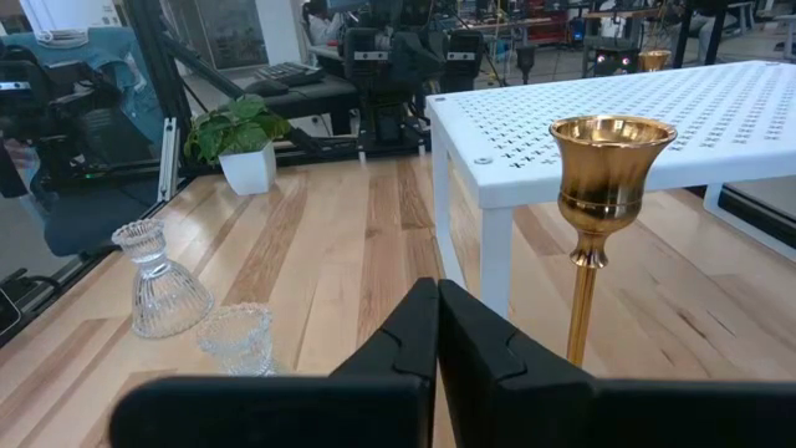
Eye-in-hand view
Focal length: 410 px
> What is the fingertip distance to the white perforated board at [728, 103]?
around 27.8 centimetres
> How far does the gold holder at [612, 144] sit to either side of the jaws?
right by 4.9 centimetres
> Forward gap along the approach axis between gripper tips and the gold holder at [612, 144]?
around 1.8 centimetres
